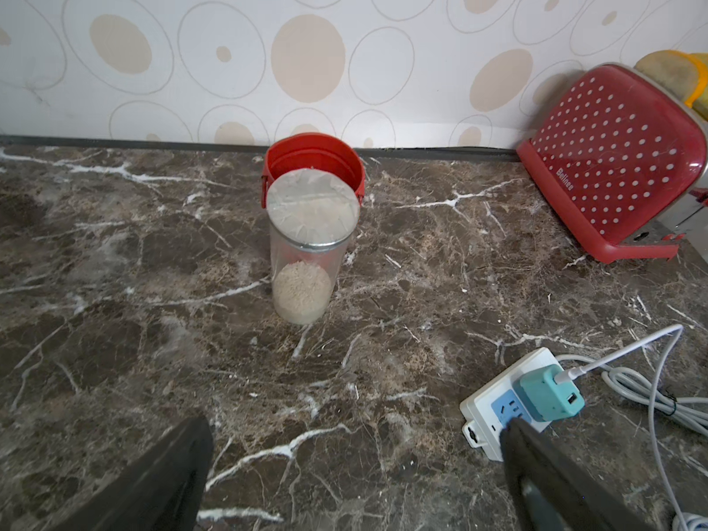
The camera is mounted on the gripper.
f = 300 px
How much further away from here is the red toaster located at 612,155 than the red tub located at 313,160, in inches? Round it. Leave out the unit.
4

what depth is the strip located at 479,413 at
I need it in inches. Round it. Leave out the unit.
12

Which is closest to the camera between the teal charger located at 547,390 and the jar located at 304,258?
jar

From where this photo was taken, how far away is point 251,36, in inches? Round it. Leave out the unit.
15

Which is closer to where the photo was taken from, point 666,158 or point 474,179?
point 666,158

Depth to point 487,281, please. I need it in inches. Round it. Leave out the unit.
17

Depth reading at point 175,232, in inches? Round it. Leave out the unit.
14

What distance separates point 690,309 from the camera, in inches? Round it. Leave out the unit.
19

